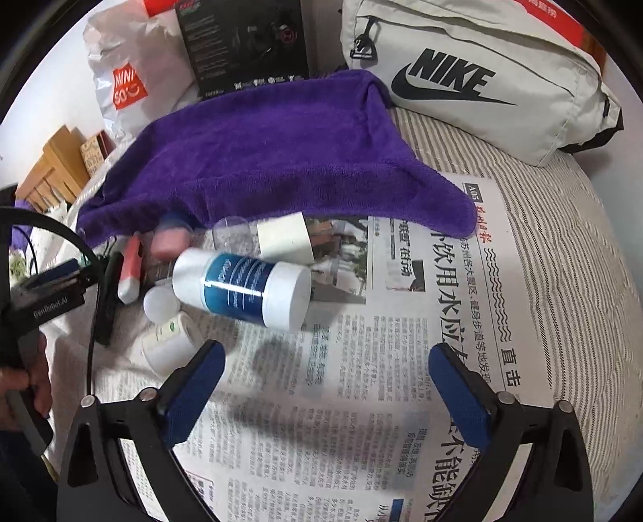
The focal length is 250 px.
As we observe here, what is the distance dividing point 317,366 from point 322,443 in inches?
1.63

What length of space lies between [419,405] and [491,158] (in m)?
0.255

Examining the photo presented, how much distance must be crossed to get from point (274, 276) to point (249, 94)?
0.286 metres

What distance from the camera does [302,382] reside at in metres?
0.118

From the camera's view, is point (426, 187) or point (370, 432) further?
point (426, 187)

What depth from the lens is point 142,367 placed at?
124 mm

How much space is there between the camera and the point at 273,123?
0.806 feet

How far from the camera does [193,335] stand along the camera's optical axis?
0.119 metres

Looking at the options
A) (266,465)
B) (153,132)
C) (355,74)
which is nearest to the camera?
(266,465)

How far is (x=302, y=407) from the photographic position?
0.362ft

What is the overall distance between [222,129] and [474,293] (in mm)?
322

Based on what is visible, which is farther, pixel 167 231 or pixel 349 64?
pixel 349 64

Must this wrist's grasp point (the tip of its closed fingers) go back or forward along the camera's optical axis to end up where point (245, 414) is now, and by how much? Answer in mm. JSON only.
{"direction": "back", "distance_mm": 21}

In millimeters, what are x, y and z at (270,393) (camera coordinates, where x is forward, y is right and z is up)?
(115, -29, -62)

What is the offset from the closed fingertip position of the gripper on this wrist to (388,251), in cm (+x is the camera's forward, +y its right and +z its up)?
(2.6, 3.9, 5.1)

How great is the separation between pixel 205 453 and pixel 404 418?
0.109 metres

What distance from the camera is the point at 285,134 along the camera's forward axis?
23.0 cm

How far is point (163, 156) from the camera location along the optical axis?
249 mm

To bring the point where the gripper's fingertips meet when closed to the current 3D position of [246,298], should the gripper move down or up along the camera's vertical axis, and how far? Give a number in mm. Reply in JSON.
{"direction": "up", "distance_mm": 24}

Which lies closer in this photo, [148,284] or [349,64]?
[148,284]

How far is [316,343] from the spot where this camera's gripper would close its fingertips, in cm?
0.7

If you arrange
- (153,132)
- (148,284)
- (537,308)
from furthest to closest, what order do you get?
(153,132)
(148,284)
(537,308)

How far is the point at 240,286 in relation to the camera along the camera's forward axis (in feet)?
0.372

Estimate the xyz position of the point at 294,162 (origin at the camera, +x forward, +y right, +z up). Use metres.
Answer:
(0.202, -0.029, 0.098)

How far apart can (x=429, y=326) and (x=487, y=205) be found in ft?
0.379

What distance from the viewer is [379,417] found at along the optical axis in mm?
103

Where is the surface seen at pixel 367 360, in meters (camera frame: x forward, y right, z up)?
(0.122, 0.021, -0.046)
